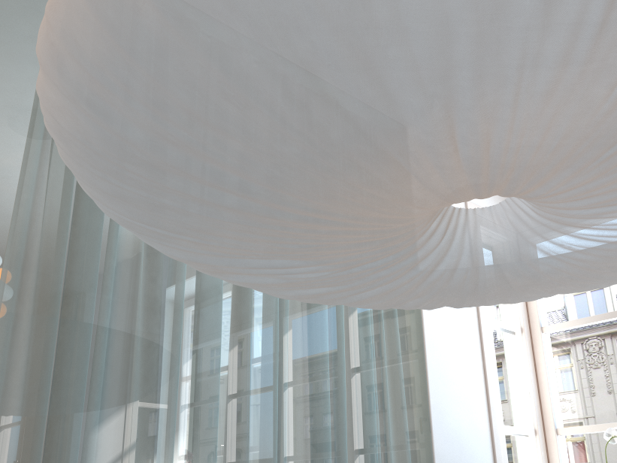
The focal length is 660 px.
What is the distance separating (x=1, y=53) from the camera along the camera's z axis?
1.91m

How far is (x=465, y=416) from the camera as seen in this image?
9.64ft

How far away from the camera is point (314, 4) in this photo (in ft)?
2.25

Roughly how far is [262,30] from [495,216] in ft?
2.17

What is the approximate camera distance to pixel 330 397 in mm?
2394

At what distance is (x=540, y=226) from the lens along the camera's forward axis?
3.83 feet

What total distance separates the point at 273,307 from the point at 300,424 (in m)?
0.41

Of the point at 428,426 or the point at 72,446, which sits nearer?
the point at 72,446

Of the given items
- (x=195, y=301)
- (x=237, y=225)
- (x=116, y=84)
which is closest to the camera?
(x=116, y=84)

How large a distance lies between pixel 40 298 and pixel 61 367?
0.19m

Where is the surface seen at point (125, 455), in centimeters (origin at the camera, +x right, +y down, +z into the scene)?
(-50, 61, 179)

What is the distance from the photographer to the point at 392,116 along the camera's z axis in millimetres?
800

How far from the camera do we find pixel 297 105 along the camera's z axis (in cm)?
80

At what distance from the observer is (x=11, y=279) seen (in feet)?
5.67

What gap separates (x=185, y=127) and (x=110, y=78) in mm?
109

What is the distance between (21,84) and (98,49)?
126 centimetres

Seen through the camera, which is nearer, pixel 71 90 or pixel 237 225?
pixel 71 90

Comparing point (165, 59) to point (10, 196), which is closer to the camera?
point (165, 59)

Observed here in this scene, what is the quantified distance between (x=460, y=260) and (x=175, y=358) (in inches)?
41.5

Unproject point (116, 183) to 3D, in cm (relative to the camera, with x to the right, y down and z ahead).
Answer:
(-30, -8, 106)

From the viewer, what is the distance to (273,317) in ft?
7.61

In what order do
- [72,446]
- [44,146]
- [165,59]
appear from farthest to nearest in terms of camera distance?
1. [44,146]
2. [72,446]
3. [165,59]

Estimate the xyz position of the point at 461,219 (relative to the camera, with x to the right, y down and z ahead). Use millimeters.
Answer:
(281, -22, 1229)
